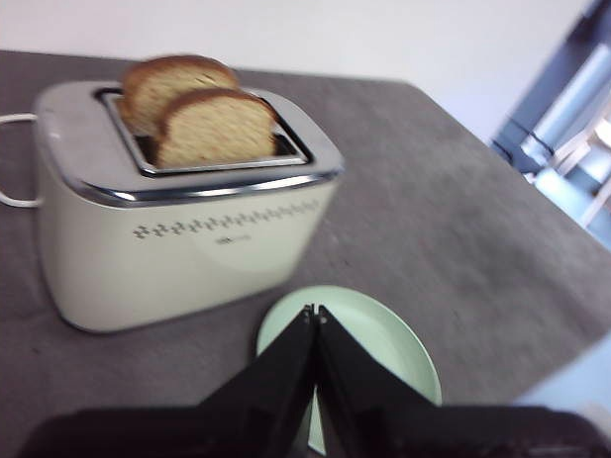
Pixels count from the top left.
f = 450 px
Q: Which has the larger distance to the camera, the spot at pixel (319, 269) or the bread @ (216, 131)? Return JSON.
A: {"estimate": "spot at pixel (319, 269)"}
Q: Estimate depth: the spot at pixel (21, 203). Give it in cm. Return JSON.
A: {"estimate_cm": 49.5}
Q: Guess how far the spot at pixel (146, 431) is from the lens. Give it in cm. Return JSON.
A: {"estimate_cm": 5.4}
Q: So how much further back is the spot at pixel (506, 81) than the spot at pixel (86, 153), then? Give it in cm. Return JSON.
A: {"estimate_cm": 124.2}
Q: Measured from the camera, is the spot at pixel (79, 206) farther than the spot at pixel (436, 83)? Return JSON.
A: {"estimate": false}
Q: How far from the spot at pixel (506, 81) is the spot at pixel (79, 206)? Give it in cm. Return JSON.
A: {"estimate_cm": 159.8}
